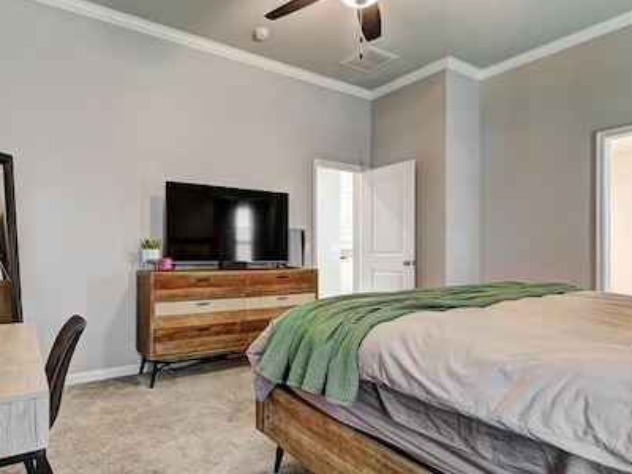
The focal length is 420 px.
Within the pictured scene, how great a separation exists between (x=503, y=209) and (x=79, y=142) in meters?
4.04

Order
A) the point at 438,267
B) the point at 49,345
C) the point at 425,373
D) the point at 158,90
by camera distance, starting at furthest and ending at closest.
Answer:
the point at 438,267, the point at 158,90, the point at 49,345, the point at 425,373

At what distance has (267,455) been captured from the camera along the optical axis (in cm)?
211

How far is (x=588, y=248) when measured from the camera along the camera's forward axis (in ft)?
12.7

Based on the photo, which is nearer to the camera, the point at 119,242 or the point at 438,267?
the point at 119,242

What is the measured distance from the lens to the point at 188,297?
3276mm

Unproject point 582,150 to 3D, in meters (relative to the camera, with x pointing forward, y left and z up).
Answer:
(3.97, -2.37, 0.76)

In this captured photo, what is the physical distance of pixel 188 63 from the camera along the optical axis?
153 inches

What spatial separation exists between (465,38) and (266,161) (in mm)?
2172

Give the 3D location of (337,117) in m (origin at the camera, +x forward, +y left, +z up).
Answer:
(5.00, -0.23, 1.37)

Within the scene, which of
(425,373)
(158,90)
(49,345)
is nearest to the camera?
(425,373)

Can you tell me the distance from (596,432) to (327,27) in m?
3.70

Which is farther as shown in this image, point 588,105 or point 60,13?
point 588,105

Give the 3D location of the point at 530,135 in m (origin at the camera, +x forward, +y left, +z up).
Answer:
(4.34, -2.09, 0.99)

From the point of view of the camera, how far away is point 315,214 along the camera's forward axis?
4.70 m

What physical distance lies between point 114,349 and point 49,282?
0.76 meters

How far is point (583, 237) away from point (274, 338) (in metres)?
3.33

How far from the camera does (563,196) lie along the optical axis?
4066mm

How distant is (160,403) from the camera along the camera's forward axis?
9.16 feet

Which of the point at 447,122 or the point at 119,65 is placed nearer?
the point at 119,65

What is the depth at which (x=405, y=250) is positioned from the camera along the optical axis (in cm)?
465

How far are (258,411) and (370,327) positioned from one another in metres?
0.83

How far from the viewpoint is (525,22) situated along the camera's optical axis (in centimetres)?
381
